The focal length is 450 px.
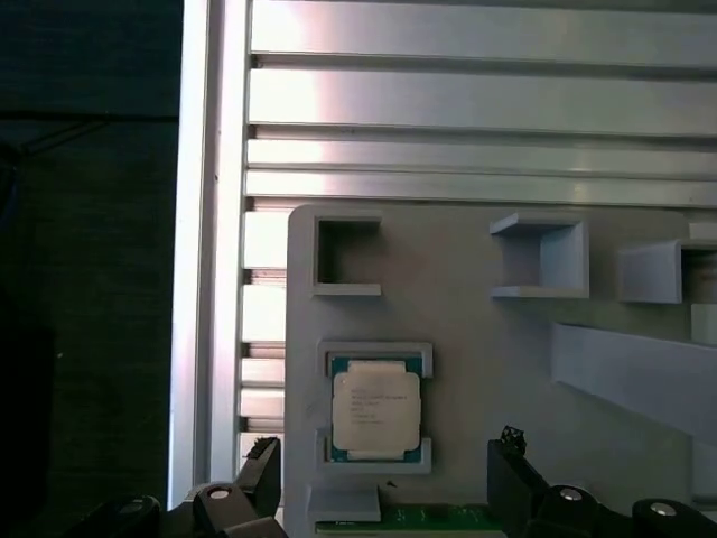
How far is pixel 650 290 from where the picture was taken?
213 mm

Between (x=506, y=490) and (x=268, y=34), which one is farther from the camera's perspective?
(x=268, y=34)

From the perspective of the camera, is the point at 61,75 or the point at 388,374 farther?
the point at 61,75

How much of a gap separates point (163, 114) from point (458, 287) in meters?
1.074

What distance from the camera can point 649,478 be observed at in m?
0.235

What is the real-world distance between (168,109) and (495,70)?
103.4 centimetres

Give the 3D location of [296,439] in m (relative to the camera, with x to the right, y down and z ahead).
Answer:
(-0.032, 0.086, 0.231)

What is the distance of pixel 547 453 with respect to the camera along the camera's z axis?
234 mm

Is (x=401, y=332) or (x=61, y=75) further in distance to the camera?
(x=61, y=75)

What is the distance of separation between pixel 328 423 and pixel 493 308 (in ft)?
0.346

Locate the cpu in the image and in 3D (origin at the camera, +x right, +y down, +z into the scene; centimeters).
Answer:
[375, 407], at (0.9, 6.5, 21.7)

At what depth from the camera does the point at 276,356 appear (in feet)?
0.794

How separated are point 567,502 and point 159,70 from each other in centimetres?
125.2

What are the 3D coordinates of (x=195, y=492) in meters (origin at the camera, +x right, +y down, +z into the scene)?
(-0.039, 0.052, 0.106)

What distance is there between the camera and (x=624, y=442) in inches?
9.25

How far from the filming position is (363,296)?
0.771 ft

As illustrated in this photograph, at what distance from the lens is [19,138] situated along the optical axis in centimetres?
101.2

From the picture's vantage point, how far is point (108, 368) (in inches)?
41.52
